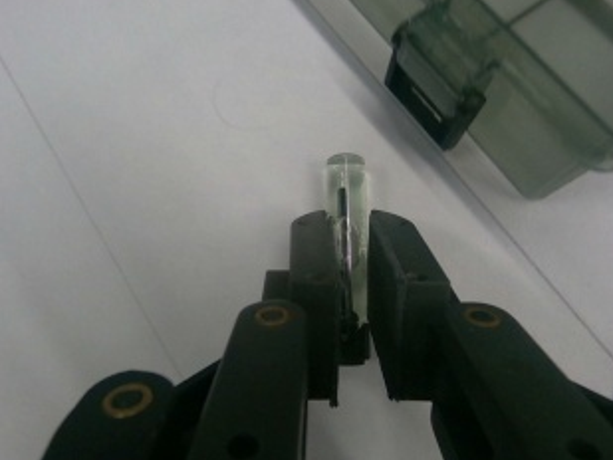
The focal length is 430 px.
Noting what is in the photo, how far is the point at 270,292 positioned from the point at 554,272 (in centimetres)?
7.6

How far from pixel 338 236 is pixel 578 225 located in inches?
2.67

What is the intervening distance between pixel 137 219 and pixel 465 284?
0.092 meters

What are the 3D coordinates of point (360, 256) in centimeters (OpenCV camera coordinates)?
(1.2, 0.6, 9.4)

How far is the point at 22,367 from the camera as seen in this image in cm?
11.7

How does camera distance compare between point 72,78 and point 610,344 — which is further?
point 72,78

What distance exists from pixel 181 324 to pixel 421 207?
0.238ft

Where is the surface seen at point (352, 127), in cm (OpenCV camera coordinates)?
(1.3, -3.0, 12.5)

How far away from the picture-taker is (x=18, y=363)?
117 mm

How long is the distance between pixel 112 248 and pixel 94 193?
0.72 inches

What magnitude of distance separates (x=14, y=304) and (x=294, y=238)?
8.7 centimetres

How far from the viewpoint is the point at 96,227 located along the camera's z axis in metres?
0.125

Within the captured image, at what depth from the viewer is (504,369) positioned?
0.058m

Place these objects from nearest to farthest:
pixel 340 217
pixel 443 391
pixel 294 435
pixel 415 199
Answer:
pixel 294 435 < pixel 443 391 < pixel 340 217 < pixel 415 199

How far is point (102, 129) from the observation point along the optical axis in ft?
0.432

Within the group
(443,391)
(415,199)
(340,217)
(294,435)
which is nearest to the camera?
(294,435)

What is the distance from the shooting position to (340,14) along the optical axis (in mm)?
134

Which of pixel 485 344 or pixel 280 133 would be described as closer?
pixel 485 344

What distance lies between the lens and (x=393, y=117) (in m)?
0.125

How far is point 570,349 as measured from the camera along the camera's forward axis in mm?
107

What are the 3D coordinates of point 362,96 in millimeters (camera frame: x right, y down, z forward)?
(17, -40, 127)

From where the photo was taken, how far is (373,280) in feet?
0.285

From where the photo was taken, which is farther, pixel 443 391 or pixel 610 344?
pixel 610 344
